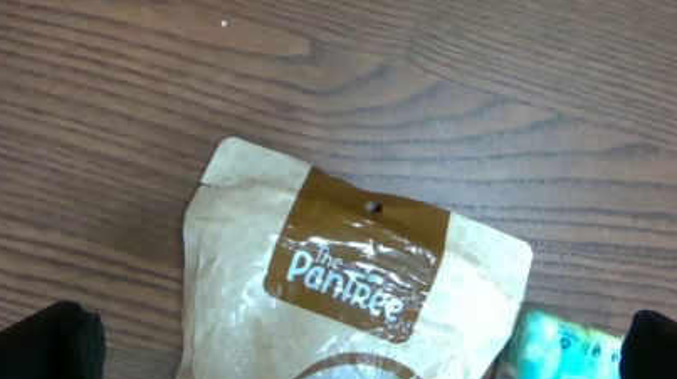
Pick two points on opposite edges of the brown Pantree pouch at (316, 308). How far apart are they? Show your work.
Real span ≈ 14.1 cm
Edge pixels: (186, 289), (508, 338)
Apparent span = sqrt((508 - 186)^2 + (338 - 289)^2) = 326 px
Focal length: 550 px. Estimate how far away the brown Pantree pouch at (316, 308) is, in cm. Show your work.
Depth = focal length * real span / apparent span = 550 * 14.1 / 326 = 23.8 cm
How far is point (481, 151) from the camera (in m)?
0.272
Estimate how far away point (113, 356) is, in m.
0.240
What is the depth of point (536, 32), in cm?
28.5
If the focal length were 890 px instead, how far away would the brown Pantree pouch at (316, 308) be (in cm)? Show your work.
Depth = focal length * real span / apparent span = 890 * 14.1 / 326 = 38.5 cm
